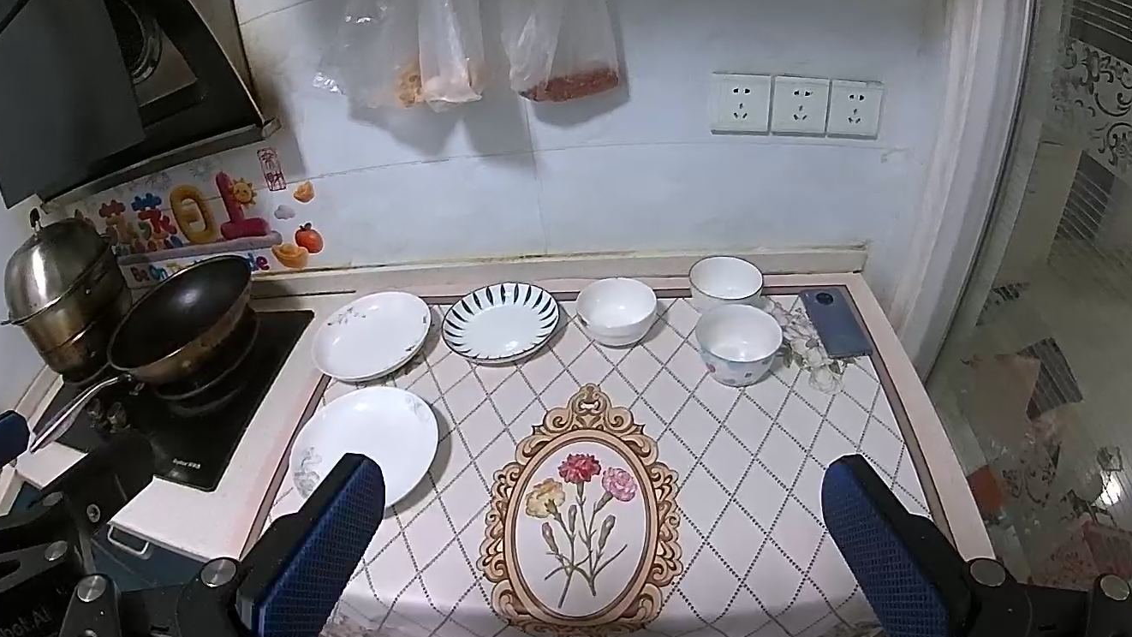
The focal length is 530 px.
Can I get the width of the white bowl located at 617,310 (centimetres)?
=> 11.6cm
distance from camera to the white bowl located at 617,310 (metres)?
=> 0.788m
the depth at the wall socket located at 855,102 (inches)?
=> 27.8in
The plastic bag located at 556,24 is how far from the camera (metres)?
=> 0.613m
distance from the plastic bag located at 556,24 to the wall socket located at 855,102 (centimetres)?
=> 46.0cm
